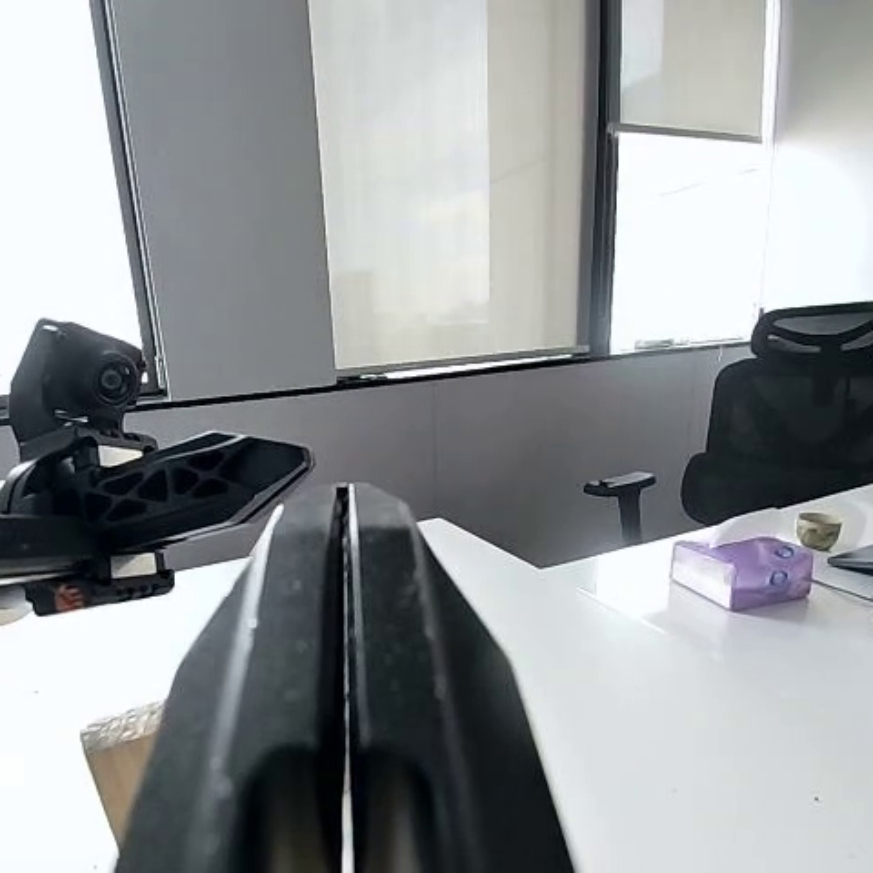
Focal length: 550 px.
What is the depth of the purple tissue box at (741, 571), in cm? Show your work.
Real size: about 8.0 cm
Opposite edges: (740, 542), (744, 609)
Size in pixels = sqrt((744 - 740)^2 + (609 - 542)^2) = 67 px
Depth = focal length * real size / size in pixels = 550 * 8.0 / 67 = 65.7 cm
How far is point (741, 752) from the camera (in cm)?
45.0
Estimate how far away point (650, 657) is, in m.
0.58
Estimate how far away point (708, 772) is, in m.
0.43
